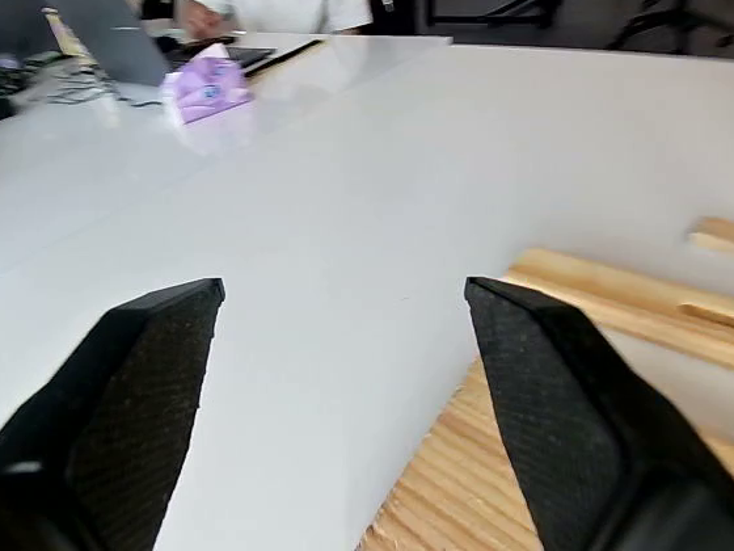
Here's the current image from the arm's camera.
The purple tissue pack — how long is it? 0.129 meters
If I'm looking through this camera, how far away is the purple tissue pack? 0.609 meters
